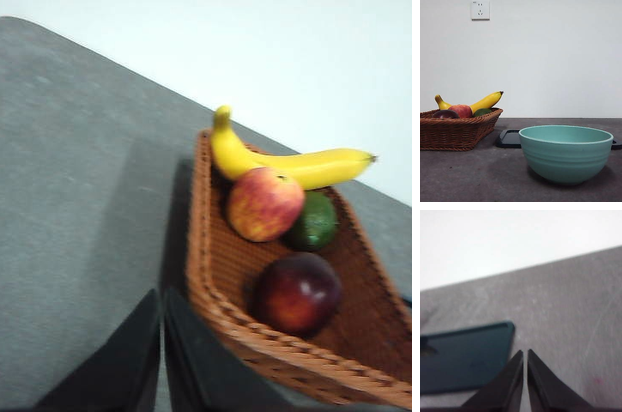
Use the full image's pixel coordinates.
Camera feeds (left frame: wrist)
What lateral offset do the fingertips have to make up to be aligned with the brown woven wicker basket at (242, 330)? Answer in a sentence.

Relative to the jaws, the side-to-side position of the brown woven wicker basket at (242, 330) is 4.4 centimetres to the right.

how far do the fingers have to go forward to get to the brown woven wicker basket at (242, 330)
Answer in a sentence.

The approach-axis offset between the TCP and the brown woven wicker basket at (242, 330) is 7.7 centimetres.

